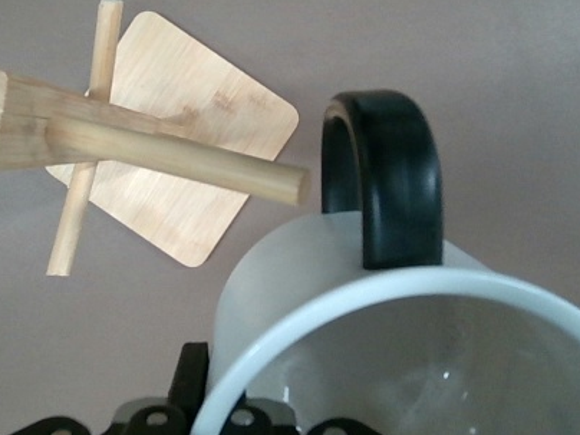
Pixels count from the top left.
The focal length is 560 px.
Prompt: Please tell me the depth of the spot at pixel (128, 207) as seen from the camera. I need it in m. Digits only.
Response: 0.459

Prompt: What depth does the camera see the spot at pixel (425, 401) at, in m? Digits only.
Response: 0.198

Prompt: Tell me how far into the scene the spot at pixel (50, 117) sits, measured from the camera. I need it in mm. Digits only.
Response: 158

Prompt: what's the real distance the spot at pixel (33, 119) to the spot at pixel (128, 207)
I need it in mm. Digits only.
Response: 318

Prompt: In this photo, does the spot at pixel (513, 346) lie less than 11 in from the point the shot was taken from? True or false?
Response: True.

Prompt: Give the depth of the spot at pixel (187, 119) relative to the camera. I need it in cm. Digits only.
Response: 45.2

